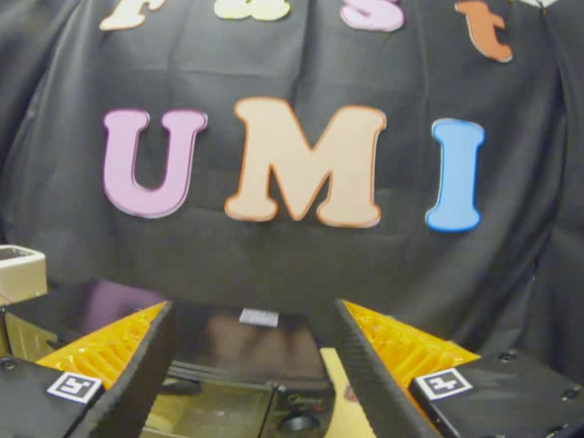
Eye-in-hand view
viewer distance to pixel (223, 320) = 0.381 m
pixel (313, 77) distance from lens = 0.722 m
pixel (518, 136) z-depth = 0.718 m
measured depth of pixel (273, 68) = 0.716 m
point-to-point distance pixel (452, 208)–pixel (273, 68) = 0.597 m
